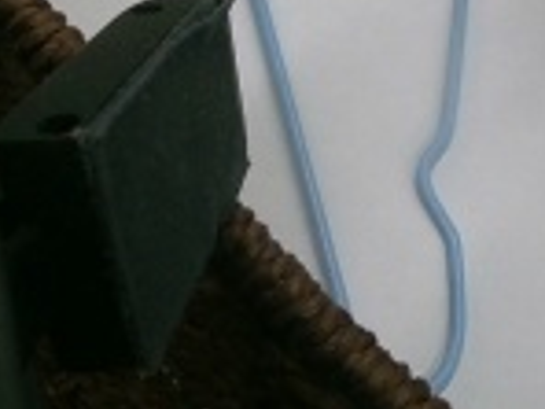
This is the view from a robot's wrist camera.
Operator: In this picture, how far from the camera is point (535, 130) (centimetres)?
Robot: 26.2 centimetres
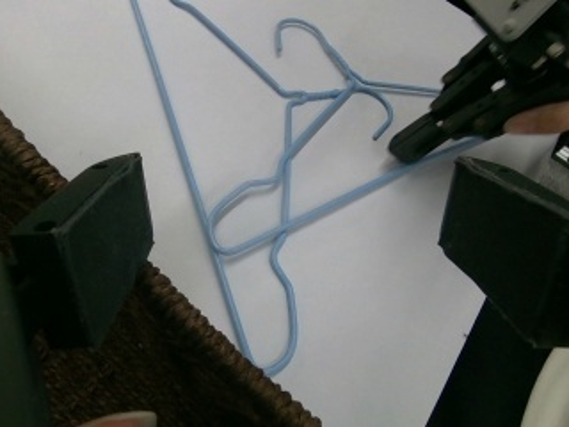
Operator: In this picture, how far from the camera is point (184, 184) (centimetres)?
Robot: 26.0 centimetres
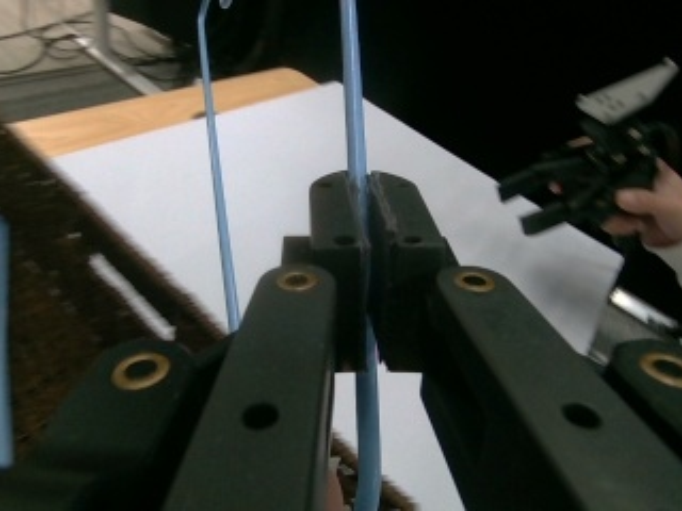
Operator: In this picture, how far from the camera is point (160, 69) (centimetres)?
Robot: 214.1 centimetres
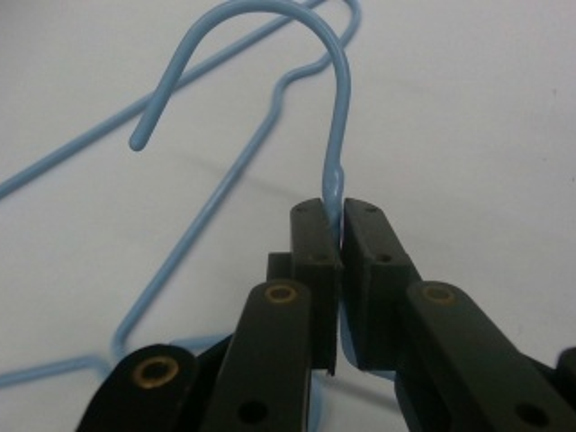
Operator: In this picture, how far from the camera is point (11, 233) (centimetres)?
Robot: 18.9 centimetres
